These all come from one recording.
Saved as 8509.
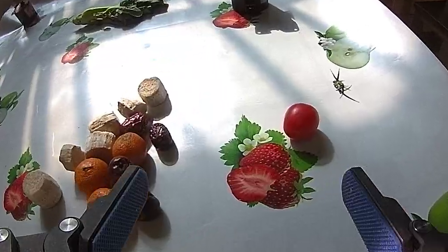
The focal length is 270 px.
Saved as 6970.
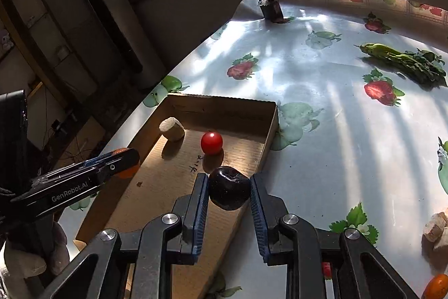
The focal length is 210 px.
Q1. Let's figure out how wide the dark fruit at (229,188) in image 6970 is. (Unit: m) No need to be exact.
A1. 0.03 meters

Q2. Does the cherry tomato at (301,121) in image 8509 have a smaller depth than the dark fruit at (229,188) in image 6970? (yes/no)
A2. No

